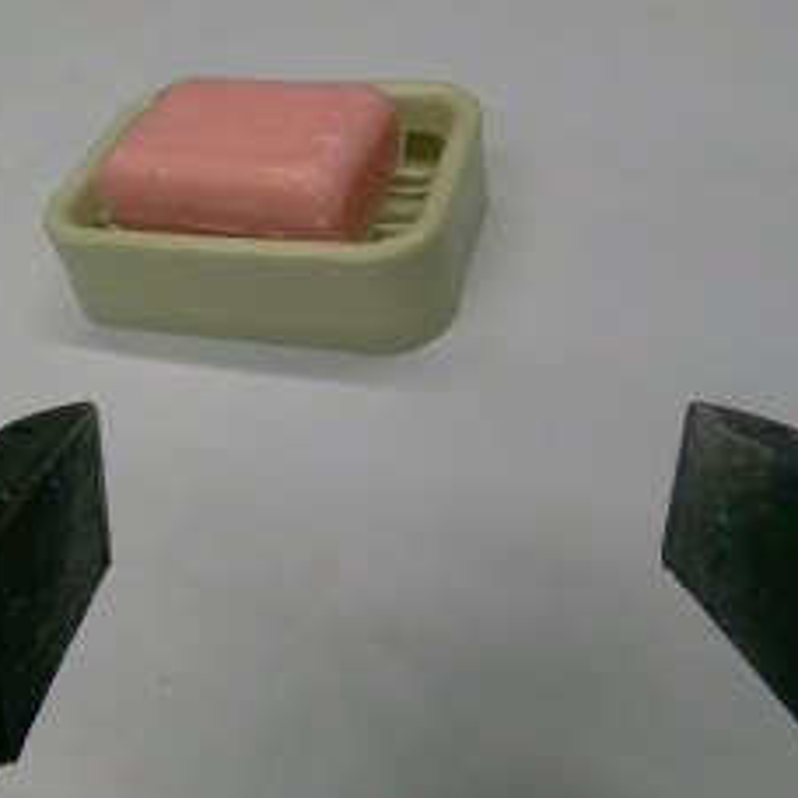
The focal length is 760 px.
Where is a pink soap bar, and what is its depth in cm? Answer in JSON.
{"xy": [246, 159], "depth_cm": 20.1}
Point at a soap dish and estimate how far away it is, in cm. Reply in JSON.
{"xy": [334, 295], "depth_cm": 19.8}
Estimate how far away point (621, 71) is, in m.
0.277
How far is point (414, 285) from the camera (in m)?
0.194
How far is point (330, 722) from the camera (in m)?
0.152
